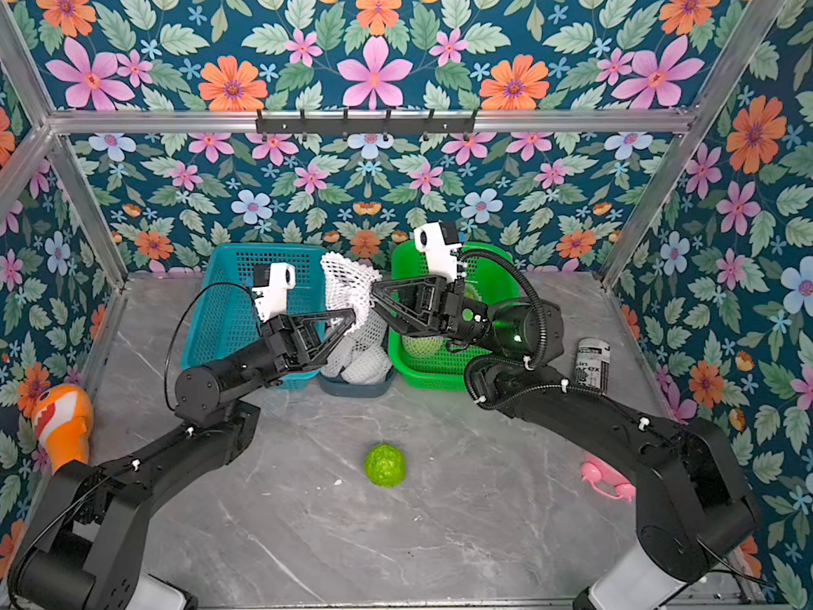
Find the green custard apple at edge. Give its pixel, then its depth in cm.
(385, 465), 86.6 cm
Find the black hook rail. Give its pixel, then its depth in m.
(303, 124), 0.940 m
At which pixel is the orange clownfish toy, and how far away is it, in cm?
(64, 412), 90.7 cm
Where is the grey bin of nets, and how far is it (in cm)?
(329, 385), 101.1 cm
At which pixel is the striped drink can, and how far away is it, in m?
(594, 353), 1.044 m
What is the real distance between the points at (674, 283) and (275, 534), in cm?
91.8
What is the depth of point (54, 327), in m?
1.020
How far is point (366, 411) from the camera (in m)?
0.998
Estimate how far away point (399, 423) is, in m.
0.980
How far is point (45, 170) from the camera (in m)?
0.988
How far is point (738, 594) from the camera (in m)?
0.811
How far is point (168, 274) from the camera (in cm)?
126.0
